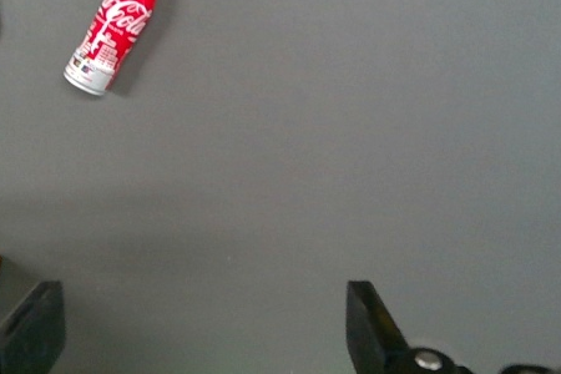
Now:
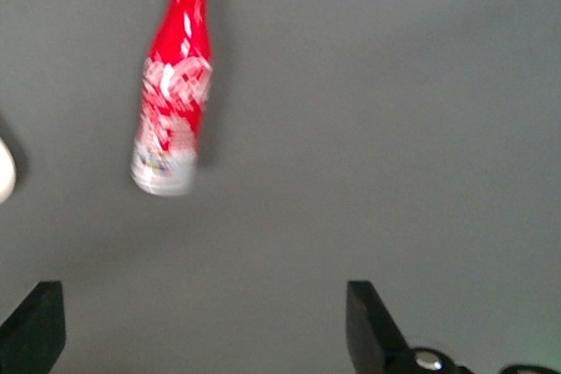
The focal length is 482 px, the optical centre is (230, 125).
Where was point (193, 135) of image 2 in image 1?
[116, 53]
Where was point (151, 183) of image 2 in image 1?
[72, 74]
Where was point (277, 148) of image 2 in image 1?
[177, 101]
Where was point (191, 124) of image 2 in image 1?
[117, 44]
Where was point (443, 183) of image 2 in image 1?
[291, 184]
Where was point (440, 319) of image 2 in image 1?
[255, 302]
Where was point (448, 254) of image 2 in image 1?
[278, 247]
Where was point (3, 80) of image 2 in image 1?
out of view
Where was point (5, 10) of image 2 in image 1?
out of view
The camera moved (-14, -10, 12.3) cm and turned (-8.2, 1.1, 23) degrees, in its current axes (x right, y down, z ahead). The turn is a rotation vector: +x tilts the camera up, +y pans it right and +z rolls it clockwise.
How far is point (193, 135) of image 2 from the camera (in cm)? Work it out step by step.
In image 1: (116, 53)
Lens distortion: small
Corrected for the turn = (116, 53) rotated by (8.2, -1.1, -23) degrees = (70, 36)
Disparity in x = 70 - 193 = -123 px
Pixels from centre = 70 - 230 = -160 px
Depth = (focal length × move right - pixels from centre × move ahead) / disparity = (482 × (-14) - (-160) × 12.3) / (-123) = (-6748 - (-1968)) / (-123) = -4780 / (-123) = 38.9 cm
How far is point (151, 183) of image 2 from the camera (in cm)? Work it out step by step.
In image 1: (72, 74)
Lens distortion: small
Corrected for the turn = (72, 74) rotated by (8.2, -1.1, -23) degrees = (38, 74)
Disparity in x = 38 - 151 = -113 px
Pixels from centre = 38 - 230 = -192 px
Depth = (focal length × move right - pixels from centre × move ahead) / disparity = (482 × (-14) - (-192) × 12.3) / (-113) = (-6748 - (-2361.6)) / (-113) = -4386.4 / (-113) = 38.8 cm
